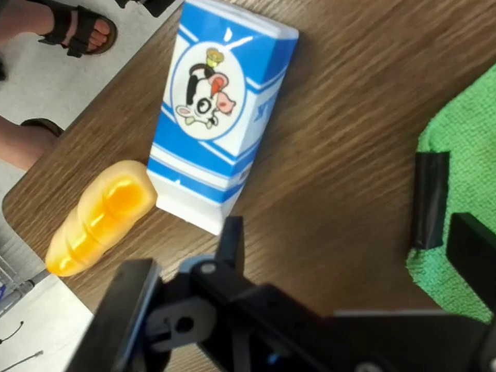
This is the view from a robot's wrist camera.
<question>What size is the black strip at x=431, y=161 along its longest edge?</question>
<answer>around 48 millimetres</answer>
